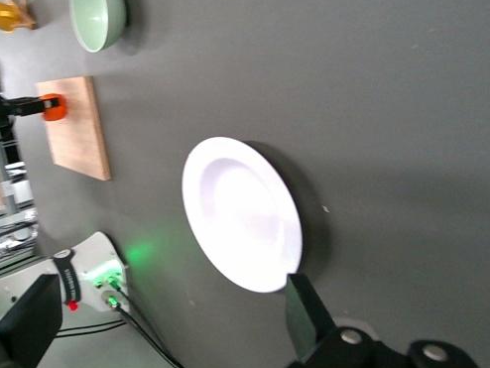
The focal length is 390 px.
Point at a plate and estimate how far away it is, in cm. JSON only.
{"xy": [242, 214], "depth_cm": 54.6}
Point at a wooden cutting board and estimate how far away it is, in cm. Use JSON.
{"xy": [74, 137], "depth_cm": 95.6}
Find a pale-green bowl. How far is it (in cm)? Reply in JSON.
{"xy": [87, 8], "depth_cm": 69.4}
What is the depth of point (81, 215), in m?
1.11
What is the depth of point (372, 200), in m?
0.40
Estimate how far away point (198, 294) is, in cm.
71.2
